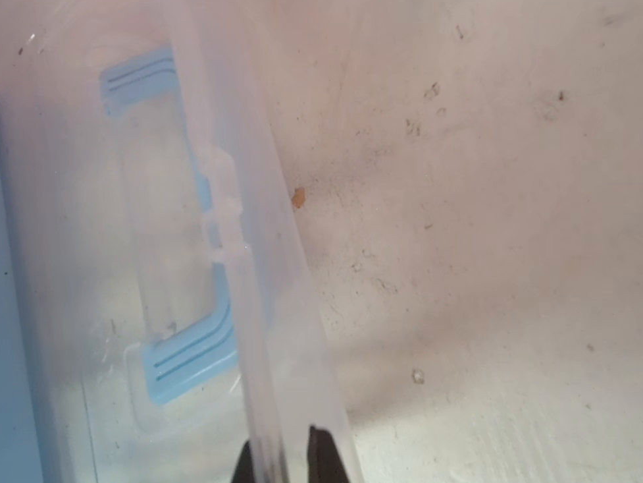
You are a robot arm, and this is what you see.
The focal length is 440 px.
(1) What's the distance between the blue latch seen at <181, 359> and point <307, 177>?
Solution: Straight line: 9.2 centimetres.
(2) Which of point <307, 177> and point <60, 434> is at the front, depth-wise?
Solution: That's point <307, 177>.
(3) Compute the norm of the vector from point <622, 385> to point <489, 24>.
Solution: It's about 11.9 centimetres.
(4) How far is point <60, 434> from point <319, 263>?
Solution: Roughly 15.0 centimetres.
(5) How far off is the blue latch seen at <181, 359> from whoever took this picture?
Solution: Depth: 19.2 centimetres.
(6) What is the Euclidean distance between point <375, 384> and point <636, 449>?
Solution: That's roughly 7.9 centimetres.
